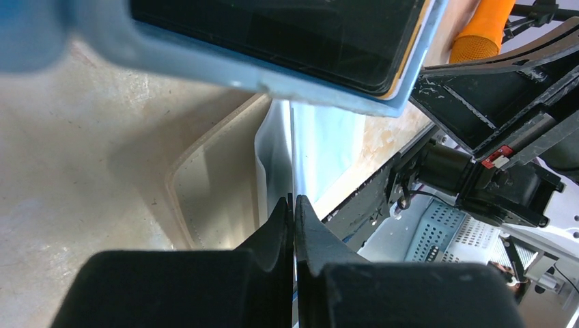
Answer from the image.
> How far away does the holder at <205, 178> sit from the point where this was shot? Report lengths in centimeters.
13.2 cm.
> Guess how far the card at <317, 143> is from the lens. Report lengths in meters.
0.182 m.
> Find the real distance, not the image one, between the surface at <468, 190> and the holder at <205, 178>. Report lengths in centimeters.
35.5 cm.
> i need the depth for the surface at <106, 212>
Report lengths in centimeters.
10.3 cm.
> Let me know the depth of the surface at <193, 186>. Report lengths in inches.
5.0 in.
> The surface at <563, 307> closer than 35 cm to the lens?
No.
